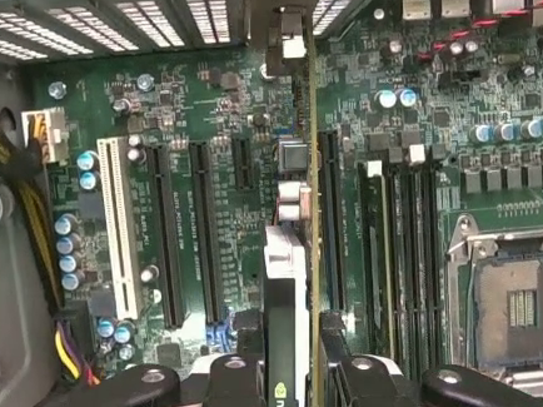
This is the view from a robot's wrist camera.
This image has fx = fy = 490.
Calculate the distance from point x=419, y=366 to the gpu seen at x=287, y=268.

0.161 m

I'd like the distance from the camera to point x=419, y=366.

0.259 m, roughly.

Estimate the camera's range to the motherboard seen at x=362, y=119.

I'd estimate 0.241 m.

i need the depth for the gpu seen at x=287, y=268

About 0.132 m.

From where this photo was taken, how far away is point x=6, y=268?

Approximately 0.206 m.

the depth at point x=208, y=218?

About 0.239 m from the camera.

